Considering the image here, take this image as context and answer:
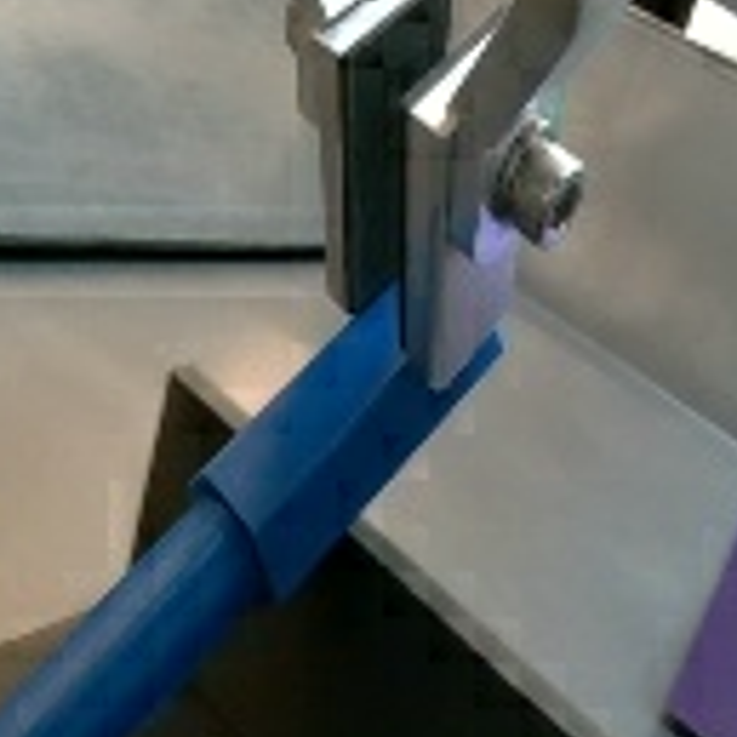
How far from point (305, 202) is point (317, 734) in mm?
327

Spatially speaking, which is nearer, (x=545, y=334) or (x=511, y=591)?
(x=511, y=591)

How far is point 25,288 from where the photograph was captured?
0.308m

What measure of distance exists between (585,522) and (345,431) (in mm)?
216

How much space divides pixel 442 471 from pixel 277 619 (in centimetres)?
16.9

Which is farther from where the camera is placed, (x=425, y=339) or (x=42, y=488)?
(x=42, y=488)

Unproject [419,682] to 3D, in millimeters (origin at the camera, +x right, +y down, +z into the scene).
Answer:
(9, 40, 148)

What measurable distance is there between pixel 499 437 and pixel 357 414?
0.770ft

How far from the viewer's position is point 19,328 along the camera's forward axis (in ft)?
0.934

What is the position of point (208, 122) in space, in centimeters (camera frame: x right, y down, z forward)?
(-7.3, -8.4, 41.8)

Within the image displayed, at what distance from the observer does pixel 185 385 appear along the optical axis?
0.575ft

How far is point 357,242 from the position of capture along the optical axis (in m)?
0.149

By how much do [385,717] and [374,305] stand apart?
2.12 inches

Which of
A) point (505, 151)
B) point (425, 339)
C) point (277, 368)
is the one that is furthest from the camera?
point (277, 368)

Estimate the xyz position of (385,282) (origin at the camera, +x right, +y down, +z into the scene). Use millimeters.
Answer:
(3, -11, 158)

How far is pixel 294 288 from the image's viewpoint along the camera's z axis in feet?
1.383

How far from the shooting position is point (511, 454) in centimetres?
36.4

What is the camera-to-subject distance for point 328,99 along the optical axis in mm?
135

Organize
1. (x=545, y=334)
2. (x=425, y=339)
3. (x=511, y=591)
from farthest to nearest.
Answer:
(x=545, y=334), (x=511, y=591), (x=425, y=339)

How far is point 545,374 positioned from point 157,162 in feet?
0.702

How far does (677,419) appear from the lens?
50.3 cm

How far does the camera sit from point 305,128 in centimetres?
48.3

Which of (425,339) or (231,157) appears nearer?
(425,339)
